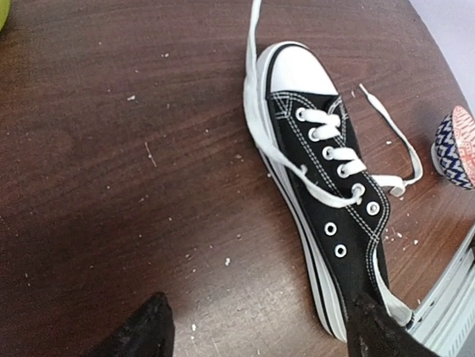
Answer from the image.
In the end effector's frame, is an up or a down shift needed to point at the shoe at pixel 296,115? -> In the gripper frame, the vertical direction toward the shoe at pixel 296,115 is up.
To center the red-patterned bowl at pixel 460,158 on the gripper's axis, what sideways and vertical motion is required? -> The gripper should go 23.1 cm right and 2.2 cm down.
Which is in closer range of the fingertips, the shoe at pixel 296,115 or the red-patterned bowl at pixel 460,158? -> The closer one is the shoe.
